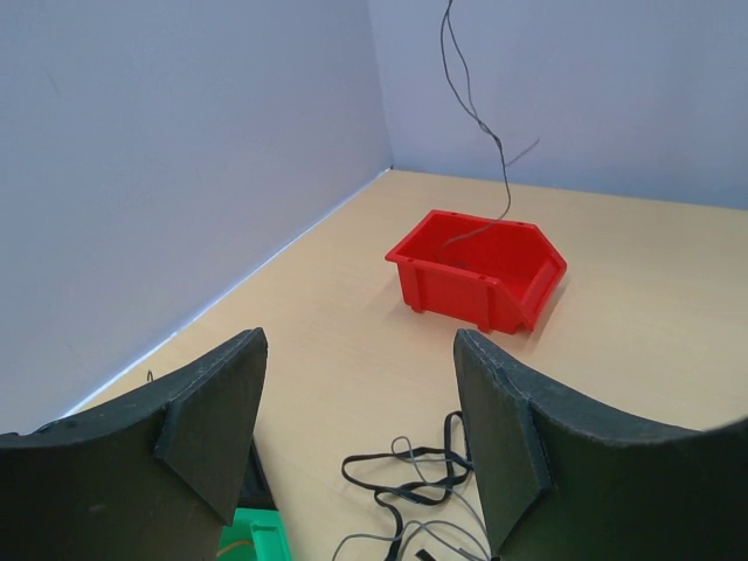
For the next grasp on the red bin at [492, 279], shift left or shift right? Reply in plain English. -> The red bin at [492, 279] lies to the gripper's right.
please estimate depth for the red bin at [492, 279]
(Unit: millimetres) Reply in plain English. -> Looking through the camera, the red bin at [492, 279] is about 473 mm away.
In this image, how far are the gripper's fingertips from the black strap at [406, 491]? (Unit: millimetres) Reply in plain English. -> The gap from the gripper tips to the black strap at [406, 491] is around 288 mm.
